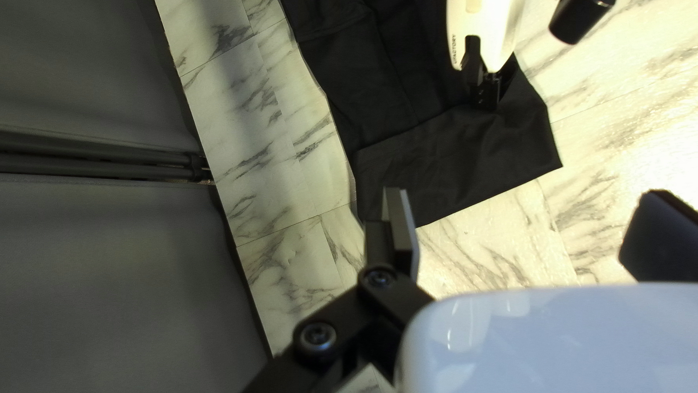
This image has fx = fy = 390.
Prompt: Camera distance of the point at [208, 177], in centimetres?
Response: 66.6 centimetres

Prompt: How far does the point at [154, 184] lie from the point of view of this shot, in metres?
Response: 0.570 metres

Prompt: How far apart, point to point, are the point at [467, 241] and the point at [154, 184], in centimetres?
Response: 45.5 centimetres

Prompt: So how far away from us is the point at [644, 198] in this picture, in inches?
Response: 5.4 inches

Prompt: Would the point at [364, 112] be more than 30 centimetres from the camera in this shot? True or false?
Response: True

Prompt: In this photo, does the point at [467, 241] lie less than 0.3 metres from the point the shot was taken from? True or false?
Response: False

